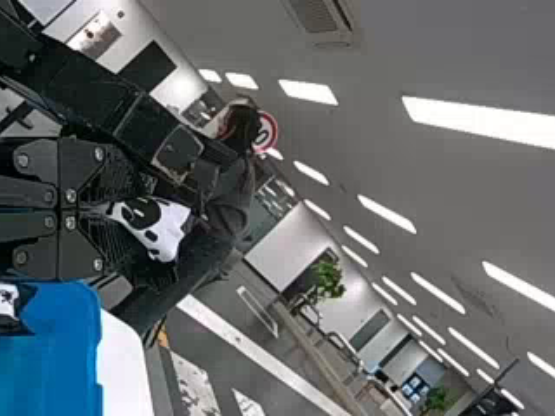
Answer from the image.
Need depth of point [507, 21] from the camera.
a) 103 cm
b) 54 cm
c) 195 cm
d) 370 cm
c
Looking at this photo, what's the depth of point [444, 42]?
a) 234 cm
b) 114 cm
a
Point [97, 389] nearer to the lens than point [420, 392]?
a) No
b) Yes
b
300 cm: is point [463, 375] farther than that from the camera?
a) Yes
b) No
a
